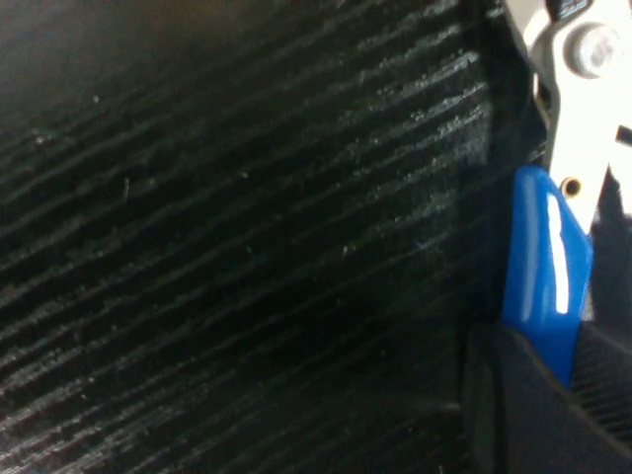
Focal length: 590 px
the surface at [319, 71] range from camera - 10.9 cm.
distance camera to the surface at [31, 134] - 10.7 cm.
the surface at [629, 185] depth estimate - 12.0 cm.
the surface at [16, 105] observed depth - 10.6 cm.
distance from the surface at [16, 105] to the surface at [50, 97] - 0.6 cm.
